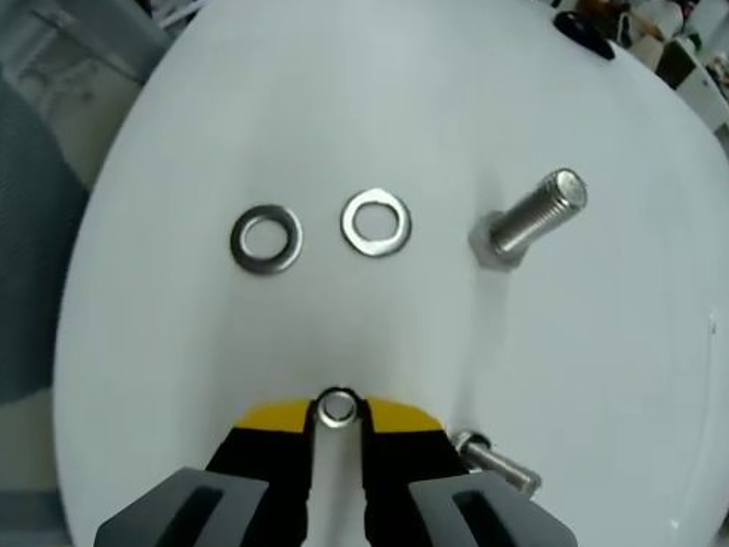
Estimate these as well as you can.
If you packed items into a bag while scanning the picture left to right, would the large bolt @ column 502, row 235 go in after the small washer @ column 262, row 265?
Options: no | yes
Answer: yes
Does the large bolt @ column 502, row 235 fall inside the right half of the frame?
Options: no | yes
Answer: yes
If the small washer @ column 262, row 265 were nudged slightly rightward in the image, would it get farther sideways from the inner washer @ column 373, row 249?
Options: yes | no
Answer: no
